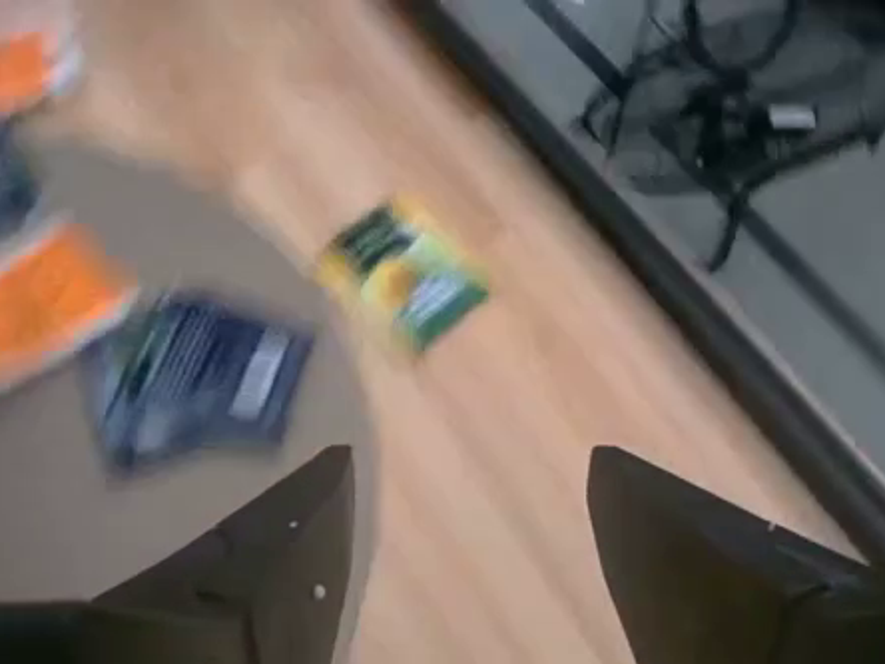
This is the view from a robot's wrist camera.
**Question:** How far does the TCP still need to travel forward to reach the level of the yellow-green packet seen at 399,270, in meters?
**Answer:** 0.226 meters

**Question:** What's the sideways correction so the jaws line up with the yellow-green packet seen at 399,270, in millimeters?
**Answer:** left: 21 millimeters

